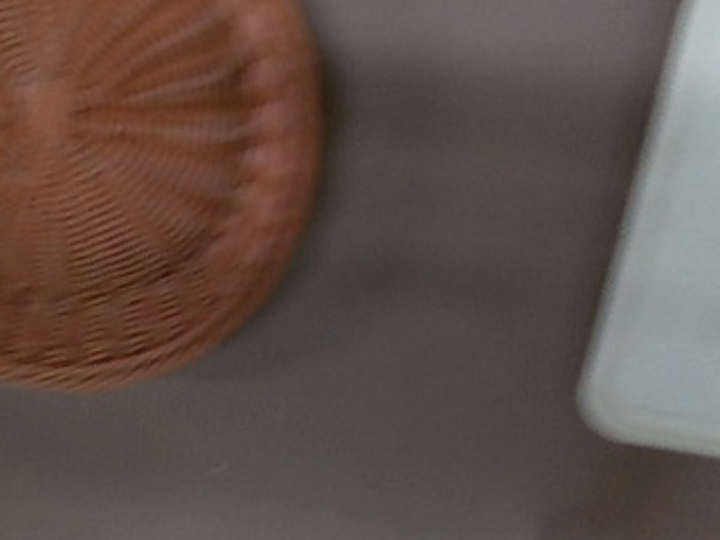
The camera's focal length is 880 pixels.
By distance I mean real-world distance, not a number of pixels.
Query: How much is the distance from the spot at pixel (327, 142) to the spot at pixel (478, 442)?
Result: 20.2 centimeters
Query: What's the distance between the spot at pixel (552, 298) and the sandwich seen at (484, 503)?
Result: Not found
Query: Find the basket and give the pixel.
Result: (14, 79)
